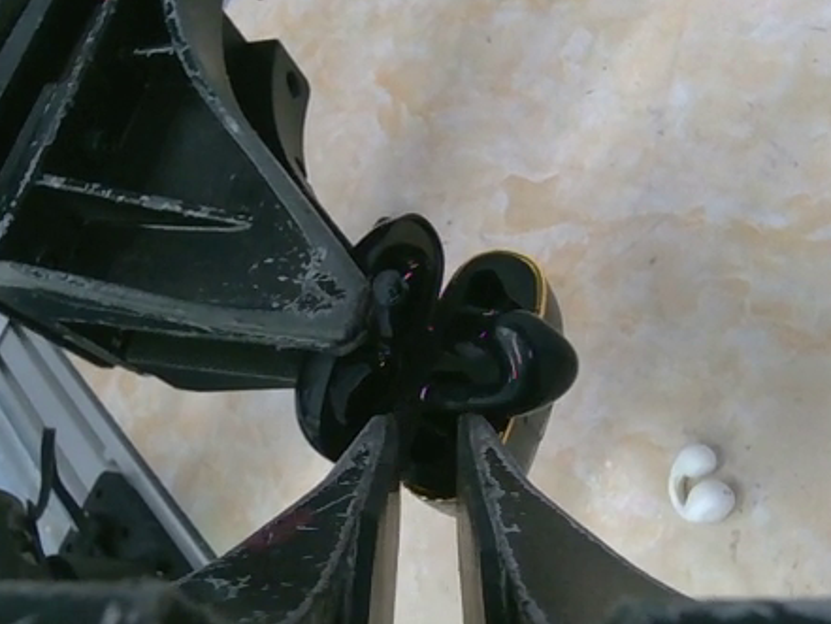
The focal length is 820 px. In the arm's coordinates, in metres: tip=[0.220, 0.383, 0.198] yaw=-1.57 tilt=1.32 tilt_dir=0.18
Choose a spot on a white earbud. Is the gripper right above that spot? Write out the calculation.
White earbud: at (701, 498)
Where the gripper would land: (734, 538)
Error right in the picture ≈ -0.005 m
Error up in the picture ≈ 0.013 m
Picture right, in the arm's axes = (cos(yaw), sin(yaw)) = (cos(-1.57), sin(-1.57)) = (0.001, -1.000)
Picture up, in the arm's axes = (-sin(yaw), cos(yaw)) = (1.000, 0.001)
Move = error right × picture right + error up × picture up = -0.005 × (0.001, -1.000) + 0.013 × (1.000, 0.001) = (0.013, 0.005) m
Goal = tip + move = (0.220, 0.383) + (0.013, 0.005) = (0.233, 0.388) m
Distance to move = √(0.013² + 0.005²) = 0.014 m
Lined up (within 0.02 m)? 0.014 < 0.02, so yes
